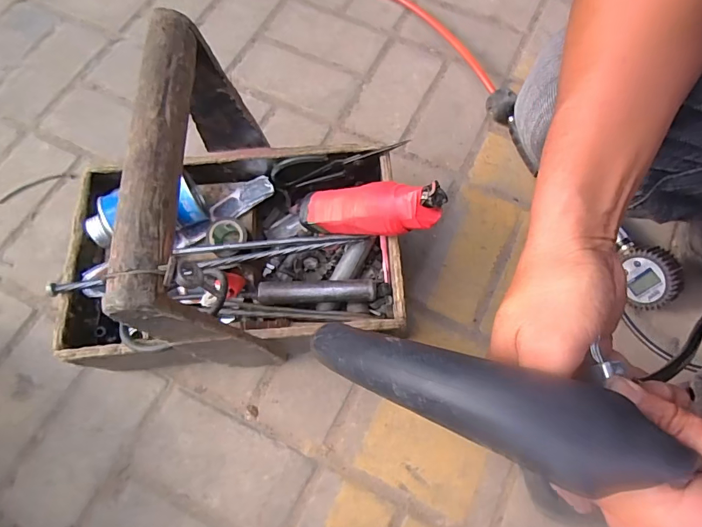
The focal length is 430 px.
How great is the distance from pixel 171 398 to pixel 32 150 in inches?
16.68

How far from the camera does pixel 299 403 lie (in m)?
0.510

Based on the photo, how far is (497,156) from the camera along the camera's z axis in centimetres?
60.9

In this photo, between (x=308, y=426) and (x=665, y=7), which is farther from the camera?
(x=308, y=426)

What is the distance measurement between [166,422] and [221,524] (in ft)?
0.417

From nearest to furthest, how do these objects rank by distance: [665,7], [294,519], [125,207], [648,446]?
[648,446]
[665,7]
[125,207]
[294,519]

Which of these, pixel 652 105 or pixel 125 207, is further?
pixel 125 207

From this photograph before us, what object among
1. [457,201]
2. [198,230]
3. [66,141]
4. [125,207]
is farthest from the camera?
[66,141]

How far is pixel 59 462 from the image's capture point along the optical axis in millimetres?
514

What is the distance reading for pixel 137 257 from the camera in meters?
0.279

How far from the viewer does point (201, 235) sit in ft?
1.744

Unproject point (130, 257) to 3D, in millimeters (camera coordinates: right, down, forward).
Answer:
(-133, -4, 278)

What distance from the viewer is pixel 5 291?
592mm

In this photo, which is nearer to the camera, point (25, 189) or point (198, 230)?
point (198, 230)

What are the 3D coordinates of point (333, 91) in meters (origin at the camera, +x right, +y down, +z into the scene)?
(-0.023, -0.266, 0.672)

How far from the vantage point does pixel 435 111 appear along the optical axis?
0.655m

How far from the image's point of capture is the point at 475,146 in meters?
0.624

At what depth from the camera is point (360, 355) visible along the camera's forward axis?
226mm

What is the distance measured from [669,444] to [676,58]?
7.86 inches

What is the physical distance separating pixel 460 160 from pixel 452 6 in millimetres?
315

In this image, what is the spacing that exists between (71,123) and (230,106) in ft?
1.227

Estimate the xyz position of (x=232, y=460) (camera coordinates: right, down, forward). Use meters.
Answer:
(-0.128, 0.218, 0.494)

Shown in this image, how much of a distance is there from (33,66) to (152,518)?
68.6cm
